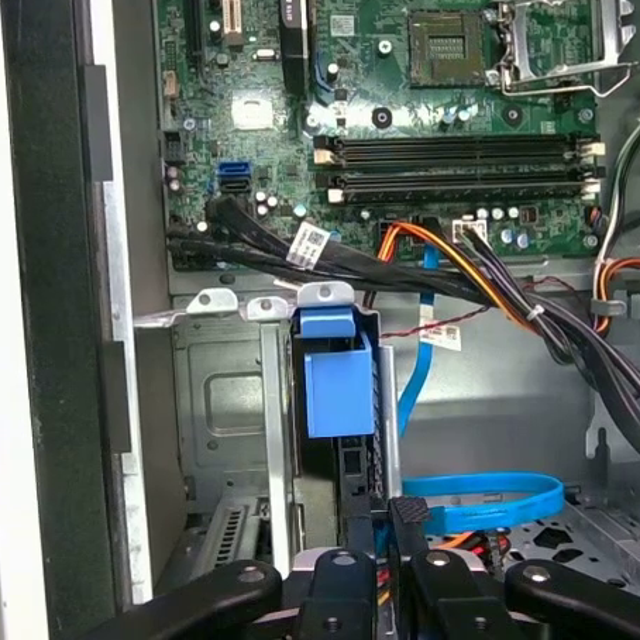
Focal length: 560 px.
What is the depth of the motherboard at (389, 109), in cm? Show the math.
Physical size ≈ 24.2 cm
Opposite edges: (162, 109), (594, 109)
Size in pixels = 594 - 162 = 432 px
Depth = focal length * physical size / size in pixels = 560 * 24.2 / 432 = 31.4 cm
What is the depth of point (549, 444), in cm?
34.3
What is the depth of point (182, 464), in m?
0.318
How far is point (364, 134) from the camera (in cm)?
31.1
